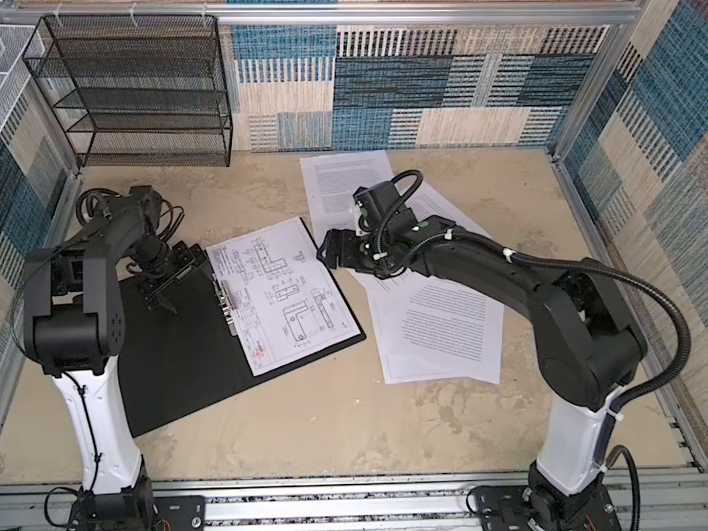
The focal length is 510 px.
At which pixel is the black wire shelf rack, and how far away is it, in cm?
(126, 91), 113.1 cm
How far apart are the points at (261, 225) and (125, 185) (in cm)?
35.0
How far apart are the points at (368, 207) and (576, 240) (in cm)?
57.5
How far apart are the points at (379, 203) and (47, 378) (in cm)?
66.1
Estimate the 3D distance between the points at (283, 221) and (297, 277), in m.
0.146
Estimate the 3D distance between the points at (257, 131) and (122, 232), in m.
0.590
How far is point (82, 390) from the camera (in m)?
0.576
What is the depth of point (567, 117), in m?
1.199
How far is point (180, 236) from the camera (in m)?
1.087
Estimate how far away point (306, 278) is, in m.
1.018
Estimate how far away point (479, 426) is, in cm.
83.6
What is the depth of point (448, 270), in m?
0.658
